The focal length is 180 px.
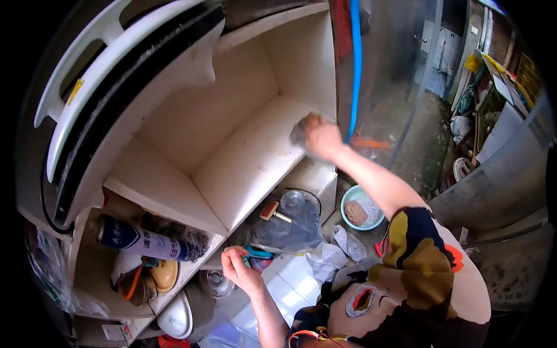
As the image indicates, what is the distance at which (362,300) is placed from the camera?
0.211 m

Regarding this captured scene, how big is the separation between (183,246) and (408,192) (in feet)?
1.891

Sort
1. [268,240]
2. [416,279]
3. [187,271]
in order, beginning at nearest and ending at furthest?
[416,279] < [187,271] < [268,240]

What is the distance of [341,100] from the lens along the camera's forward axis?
64.9cm

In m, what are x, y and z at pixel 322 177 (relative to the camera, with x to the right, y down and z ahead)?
(0.162, -0.023, 0.843)

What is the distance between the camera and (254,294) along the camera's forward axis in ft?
1.061

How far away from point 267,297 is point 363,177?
0.345 meters

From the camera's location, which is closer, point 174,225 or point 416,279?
point 416,279

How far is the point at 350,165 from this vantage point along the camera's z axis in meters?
0.385

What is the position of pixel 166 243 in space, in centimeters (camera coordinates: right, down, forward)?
(-30.6, 15.4, 35.3)

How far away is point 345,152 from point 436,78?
307.5cm

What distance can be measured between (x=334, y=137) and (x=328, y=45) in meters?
0.226

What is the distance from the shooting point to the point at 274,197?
796 millimetres

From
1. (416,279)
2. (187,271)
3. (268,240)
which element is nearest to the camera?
(416,279)

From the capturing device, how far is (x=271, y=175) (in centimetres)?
49.0

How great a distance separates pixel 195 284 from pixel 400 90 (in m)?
2.460

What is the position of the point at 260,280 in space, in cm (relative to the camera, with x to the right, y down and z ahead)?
(-6.1, 21.6, 34.5)

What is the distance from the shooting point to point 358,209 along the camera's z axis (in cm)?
128.6

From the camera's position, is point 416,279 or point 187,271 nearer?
point 416,279

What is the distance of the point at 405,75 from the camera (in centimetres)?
144.9

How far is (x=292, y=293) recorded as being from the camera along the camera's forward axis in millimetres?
2507

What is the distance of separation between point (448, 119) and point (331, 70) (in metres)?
2.191
